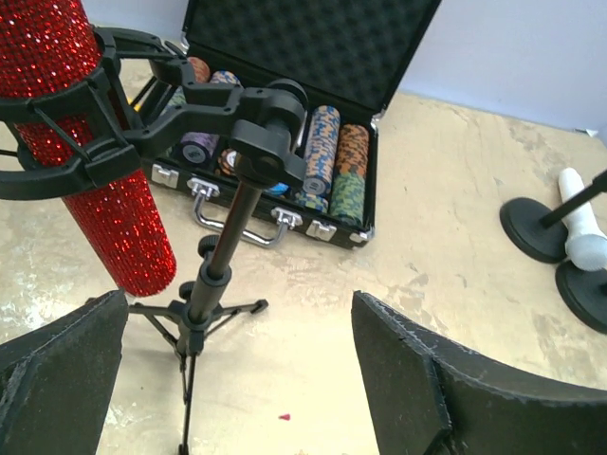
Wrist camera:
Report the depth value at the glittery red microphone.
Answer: 121 mm
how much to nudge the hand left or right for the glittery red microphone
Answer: Left 62 mm
